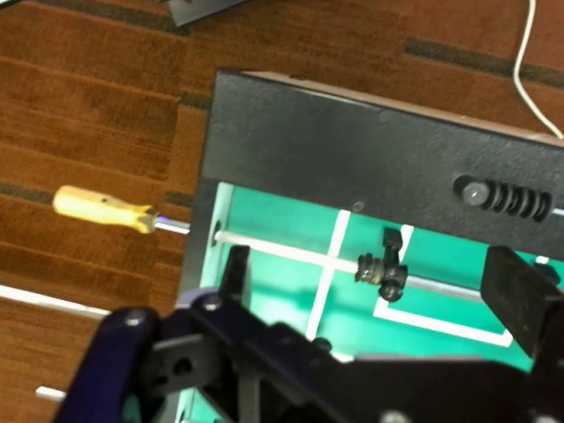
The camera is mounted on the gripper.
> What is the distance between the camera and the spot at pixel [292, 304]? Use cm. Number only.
62.9
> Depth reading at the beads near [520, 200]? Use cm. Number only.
44.1
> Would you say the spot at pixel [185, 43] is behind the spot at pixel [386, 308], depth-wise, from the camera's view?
yes
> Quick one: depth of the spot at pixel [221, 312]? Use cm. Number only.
11.1
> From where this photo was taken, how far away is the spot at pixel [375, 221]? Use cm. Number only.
55.8
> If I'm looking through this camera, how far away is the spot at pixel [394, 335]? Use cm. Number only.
62.7
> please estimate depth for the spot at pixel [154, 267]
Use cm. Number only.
153.1
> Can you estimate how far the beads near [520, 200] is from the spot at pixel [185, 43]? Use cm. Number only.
107.9
